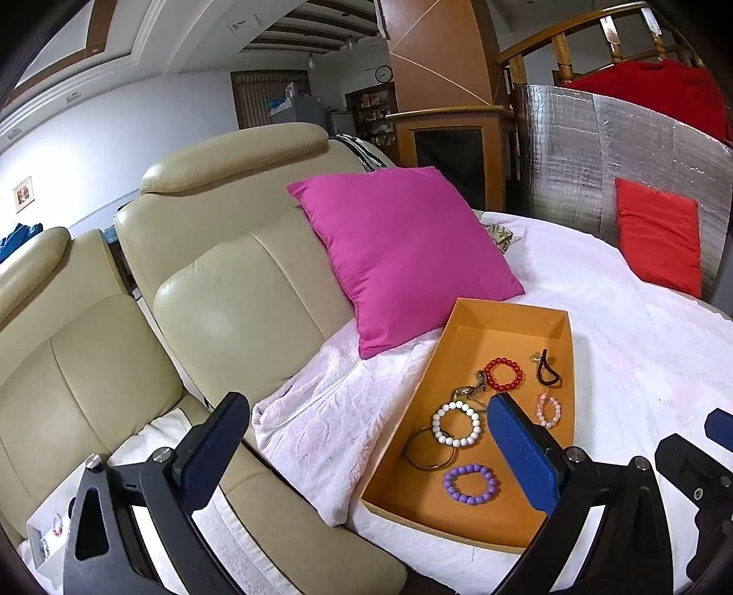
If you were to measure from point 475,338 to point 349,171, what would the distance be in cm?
60.1

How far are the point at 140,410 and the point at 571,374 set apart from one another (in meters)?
0.723

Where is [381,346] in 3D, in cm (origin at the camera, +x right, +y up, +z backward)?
(2.7, -5.4, -47.2)

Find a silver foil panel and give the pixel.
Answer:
(609,155)

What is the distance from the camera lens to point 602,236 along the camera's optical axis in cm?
79.7

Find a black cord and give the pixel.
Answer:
[548,371]

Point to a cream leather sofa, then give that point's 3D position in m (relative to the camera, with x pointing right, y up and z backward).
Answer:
(220,283), at (-0.249, 0.053, -0.436)

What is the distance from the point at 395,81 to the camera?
796mm

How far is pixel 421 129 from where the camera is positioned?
0.859 metres

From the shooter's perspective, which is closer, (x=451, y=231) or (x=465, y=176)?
(x=451, y=231)

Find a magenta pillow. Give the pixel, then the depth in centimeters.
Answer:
(403, 256), 45.5 centimeters

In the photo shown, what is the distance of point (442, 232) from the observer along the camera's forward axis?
494 mm

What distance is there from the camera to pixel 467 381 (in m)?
0.387

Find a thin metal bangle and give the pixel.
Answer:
(429, 448)

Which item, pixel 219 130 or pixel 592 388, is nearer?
pixel 592 388

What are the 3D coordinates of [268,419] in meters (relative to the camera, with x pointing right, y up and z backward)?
(-0.154, -0.166, -0.405)

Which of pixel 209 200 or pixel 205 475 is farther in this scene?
pixel 209 200

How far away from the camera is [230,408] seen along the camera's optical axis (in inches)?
3.68

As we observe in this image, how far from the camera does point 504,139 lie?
745mm

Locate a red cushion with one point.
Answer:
[658,237]

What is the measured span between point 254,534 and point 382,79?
555.6 cm

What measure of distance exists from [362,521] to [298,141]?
79.1 cm

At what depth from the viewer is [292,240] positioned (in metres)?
0.509
